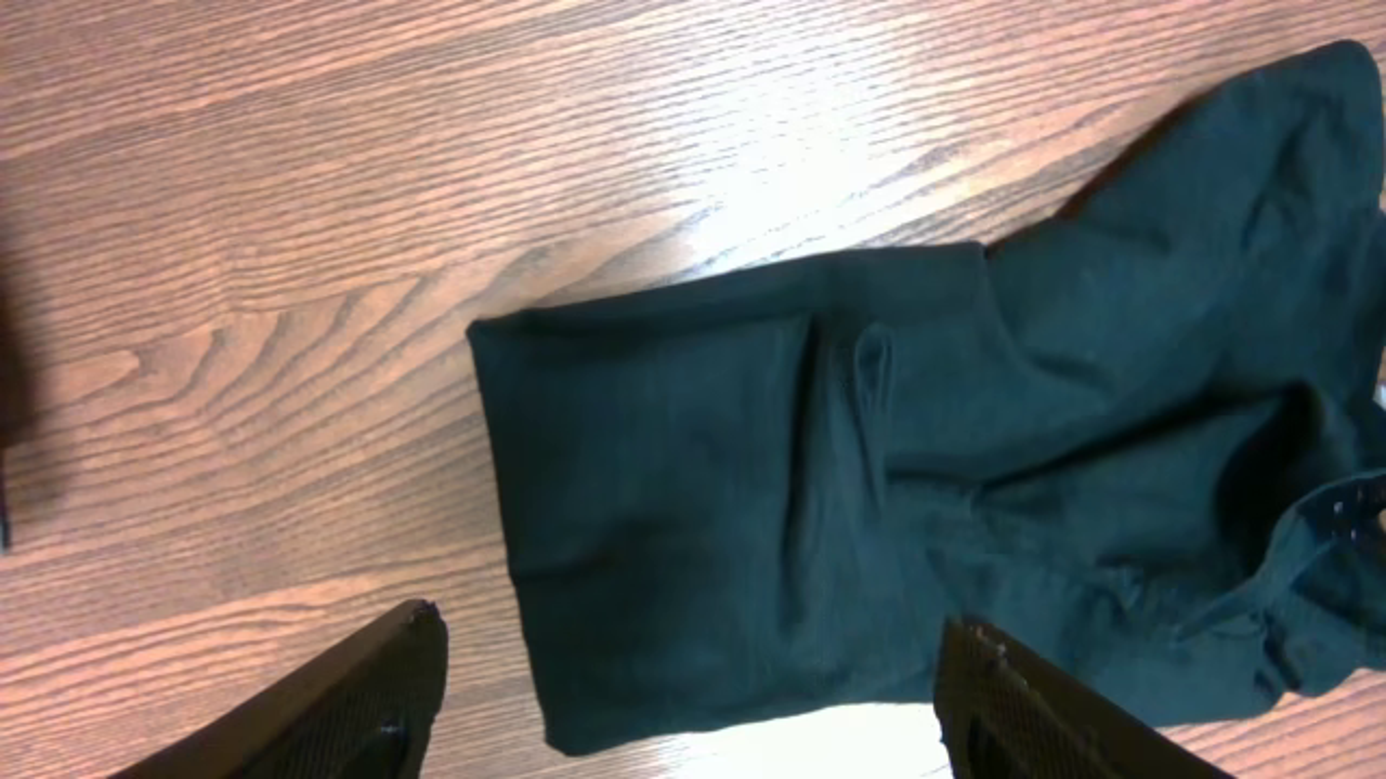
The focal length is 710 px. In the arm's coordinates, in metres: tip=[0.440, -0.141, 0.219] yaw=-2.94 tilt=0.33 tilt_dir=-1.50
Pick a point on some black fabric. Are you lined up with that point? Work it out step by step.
Black fabric: pixel (839, 446)
Going straight down, the gripper lands at: (670, 402)
Gap right in the picture ≈ 0.074 m
Gap up in the picture ≈ -0.017 m
Picture right, in the arm's axes = (cos(yaw), sin(yaw)) = (cos(-2.94), sin(-2.94)) = (-0.980, -0.200)
Picture up, in the arm's axes = (-sin(yaw), cos(yaw)) = (0.200, -0.980)
Move = gap right × picture right + gap up × picture up = 0.074 × (-0.980, -0.200) + (-0.017) × (0.200, -0.980) = (-0.076, 0.002) m
Goal = tip + move = (0.440, -0.141) + (-0.076, 0.002) = (0.364, -0.139) m
Length of the move = √((-0.076)² + 0.002²) = 0.076 m
Lined up (within 0.02 m)? 0.076 ≥ 0.02, so no
